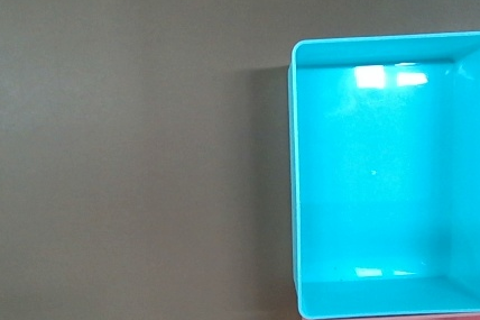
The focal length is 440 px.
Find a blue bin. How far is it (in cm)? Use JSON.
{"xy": [400, 116], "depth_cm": 57.8}
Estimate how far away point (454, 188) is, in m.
0.584
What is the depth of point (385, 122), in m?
0.579
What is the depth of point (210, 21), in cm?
56.7
